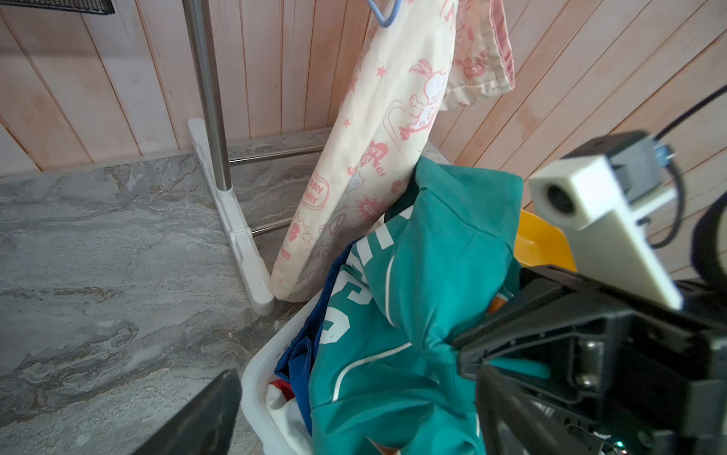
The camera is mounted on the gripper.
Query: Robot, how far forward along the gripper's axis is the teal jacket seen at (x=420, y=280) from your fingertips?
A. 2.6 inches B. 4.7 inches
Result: A
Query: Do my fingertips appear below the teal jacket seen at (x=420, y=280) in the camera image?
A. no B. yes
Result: B
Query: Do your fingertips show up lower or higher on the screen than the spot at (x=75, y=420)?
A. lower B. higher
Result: B
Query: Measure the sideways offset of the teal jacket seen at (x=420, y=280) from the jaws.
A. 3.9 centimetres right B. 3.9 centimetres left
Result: A
